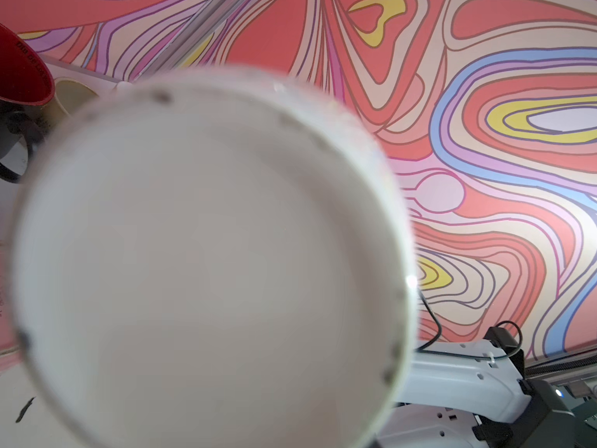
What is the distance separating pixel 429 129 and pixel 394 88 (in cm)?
10.7

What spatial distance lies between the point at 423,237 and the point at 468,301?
17.2 centimetres

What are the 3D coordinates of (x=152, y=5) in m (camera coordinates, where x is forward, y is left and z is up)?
(0.485, 0.291, 0.405)

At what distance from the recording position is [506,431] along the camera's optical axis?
0.30 m

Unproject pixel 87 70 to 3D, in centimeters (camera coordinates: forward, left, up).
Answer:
(50.1, 44.0, 29.8)

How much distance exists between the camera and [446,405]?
0.29 m

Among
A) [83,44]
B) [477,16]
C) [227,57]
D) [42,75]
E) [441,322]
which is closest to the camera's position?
[42,75]

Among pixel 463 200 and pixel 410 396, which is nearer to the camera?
pixel 410 396

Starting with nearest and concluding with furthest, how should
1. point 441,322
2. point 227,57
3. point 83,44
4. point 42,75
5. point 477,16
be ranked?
point 42,75, point 83,44, point 477,16, point 227,57, point 441,322

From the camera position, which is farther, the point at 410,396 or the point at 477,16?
the point at 477,16

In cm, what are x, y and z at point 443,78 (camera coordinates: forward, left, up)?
(53.6, -28.3, 26.8)

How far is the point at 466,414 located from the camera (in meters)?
0.34

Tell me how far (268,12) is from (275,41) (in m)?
0.06

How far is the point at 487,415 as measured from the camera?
0.30m

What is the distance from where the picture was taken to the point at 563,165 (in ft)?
1.77

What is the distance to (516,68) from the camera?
51.4 cm

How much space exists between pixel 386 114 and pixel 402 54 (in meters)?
0.11

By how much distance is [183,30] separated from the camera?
588 mm

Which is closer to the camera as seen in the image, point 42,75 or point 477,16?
point 42,75

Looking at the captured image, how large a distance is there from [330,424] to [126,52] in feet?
2.41

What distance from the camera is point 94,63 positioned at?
510mm

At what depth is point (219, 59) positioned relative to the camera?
60.7 cm

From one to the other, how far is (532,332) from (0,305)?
0.87m
